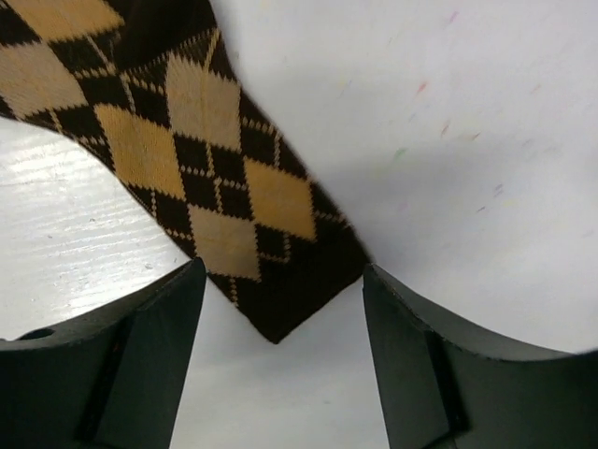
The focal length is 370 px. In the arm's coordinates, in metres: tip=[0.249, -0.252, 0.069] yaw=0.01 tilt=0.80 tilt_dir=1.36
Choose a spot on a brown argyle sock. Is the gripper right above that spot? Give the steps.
Brown argyle sock: at (132, 79)
Where the gripper would land: (268, 251)
Gap right in the image ≈ -0.063 m
Gap up in the image ≈ 0.083 m
Image right, in the arm's axes = (cos(yaw), sin(yaw)) = (cos(0.01), sin(0.01)) = (1.000, 0.010)
Image up, in the arm's axes = (-sin(yaw), cos(yaw)) = (-0.010, 1.000)
Move = gap right × image right + gap up × image up = -0.063 × (1.000, 0.010) + 0.083 × (-0.010, 1.000) = (-0.064, 0.082) m
Target = tip + move = (0.249, -0.252) + (-0.064, 0.082) = (0.185, -0.170) m
Length of the move = √((-0.064)² + 0.082²) = 0.104 m
Lined up (within 0.02 m)? 0.104 ≥ 0.02, so no
